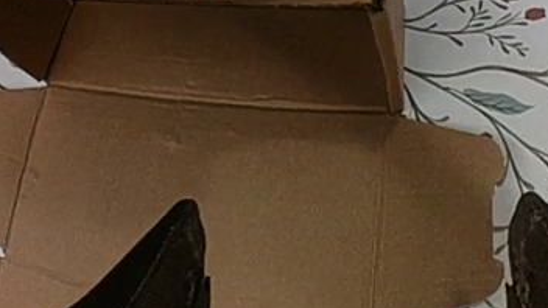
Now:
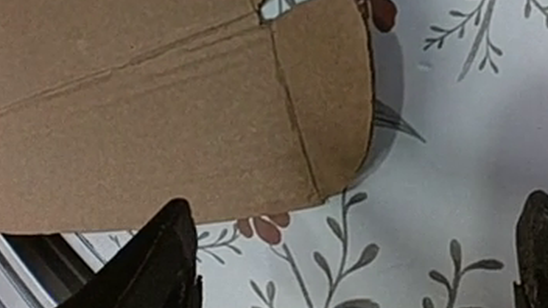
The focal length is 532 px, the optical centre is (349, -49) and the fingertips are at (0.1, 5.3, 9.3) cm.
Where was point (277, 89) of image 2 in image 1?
out of view
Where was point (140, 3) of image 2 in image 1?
[274, 287]
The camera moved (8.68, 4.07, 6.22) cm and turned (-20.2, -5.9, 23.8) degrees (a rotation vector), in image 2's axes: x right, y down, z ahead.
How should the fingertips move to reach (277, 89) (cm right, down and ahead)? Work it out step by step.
Match in image 1: out of view, so can't triangulate
Depth by eye ~ 12.8 cm
Right of the camera = (x - centre x) * depth / focal length = (277 - 349) * 12.8 / 532 = -1.7 cm
Down from the camera = (y - centre y) * depth / focal length = (89 - (-49)) * 12.8 / 532 = 3.3 cm
From the fingertips = (right, down, depth) - fingertips = (-1.7, 3.3, 12.8) - (0.1, 5.3, 9.3) = (-1.8, -2.0, 3.5) cm
If I closed now, would that point be between the fingertips? no
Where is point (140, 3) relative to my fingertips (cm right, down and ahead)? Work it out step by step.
Match in image 1: (274, 287)
Lens distortion: large, but it mostly cancels out here
Without the rotation = (274, 287) rotated by (20.2, 5.9, -23.8) degrees = (422, 60)
Disparity in x = 422 - 140 = 282 px
Pixels from centre = 422 - 349 = 73 px
Depth = (focal length * move right - pixels from centre * move ahead) / disparity = (532 * 8.68 - 73 * 6.22) / 282 = (4617.76 - 454.06) / 282 = 4163.7 / 282 = 14.8 cm
Right of the camera ~ -6.1 cm
Down from the camera ~ 1.5 cm
From the fingertips = (right, down, depth) - fingertips = (-6.1, 1.5, 14.8) - (0.1, 5.3, 9.3) = (-6.2, -3.8, 5.5) cm
If I closed now, would that point be between the fingertips? no
